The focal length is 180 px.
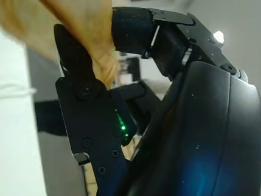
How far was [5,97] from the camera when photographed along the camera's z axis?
1.326 ft

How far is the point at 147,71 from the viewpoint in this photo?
393.4cm

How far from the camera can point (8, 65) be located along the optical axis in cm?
41.9

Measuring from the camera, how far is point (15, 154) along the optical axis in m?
0.42

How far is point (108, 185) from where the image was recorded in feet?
0.22

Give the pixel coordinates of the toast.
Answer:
[50, 6]
